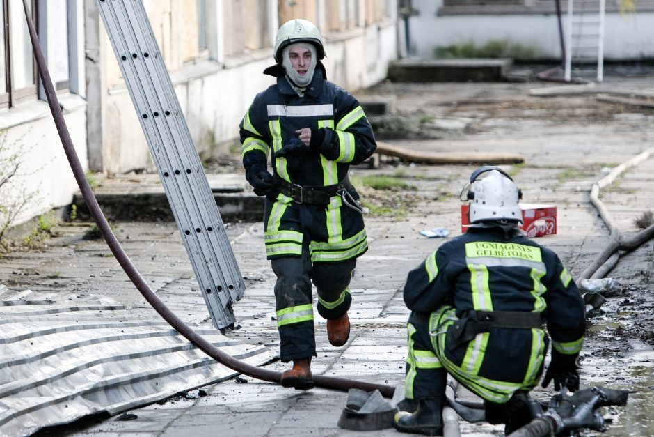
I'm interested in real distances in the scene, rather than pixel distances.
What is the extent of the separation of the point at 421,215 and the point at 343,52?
25.1 metres

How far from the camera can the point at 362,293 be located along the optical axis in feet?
50.2

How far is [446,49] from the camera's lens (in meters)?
60.4

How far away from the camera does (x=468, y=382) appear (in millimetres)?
8508

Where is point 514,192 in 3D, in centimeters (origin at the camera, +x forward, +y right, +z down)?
(865, 74, -10)

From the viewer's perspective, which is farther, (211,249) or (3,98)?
(3,98)

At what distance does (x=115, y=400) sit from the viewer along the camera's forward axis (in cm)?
991

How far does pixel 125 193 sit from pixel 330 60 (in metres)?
23.3

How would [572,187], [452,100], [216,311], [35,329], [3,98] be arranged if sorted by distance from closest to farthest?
[35,329] < [216,311] < [3,98] < [572,187] < [452,100]

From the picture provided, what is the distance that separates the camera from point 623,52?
191ft

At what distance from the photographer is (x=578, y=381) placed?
28.8ft

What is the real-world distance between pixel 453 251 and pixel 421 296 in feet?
0.79

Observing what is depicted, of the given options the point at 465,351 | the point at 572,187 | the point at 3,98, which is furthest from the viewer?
the point at 572,187

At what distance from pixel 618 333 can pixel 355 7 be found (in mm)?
38905

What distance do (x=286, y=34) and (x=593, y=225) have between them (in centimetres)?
908

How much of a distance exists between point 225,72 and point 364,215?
1002 cm

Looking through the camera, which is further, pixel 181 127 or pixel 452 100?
pixel 452 100

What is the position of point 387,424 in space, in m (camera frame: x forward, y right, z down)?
(9.06, 0.25, 0.85)

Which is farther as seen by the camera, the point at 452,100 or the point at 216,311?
the point at 452,100

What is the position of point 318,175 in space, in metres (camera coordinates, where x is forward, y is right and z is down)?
(10.94, -0.04, -0.21)

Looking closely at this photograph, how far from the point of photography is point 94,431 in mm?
9219

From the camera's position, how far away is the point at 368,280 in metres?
16.1

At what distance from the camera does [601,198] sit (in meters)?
22.8
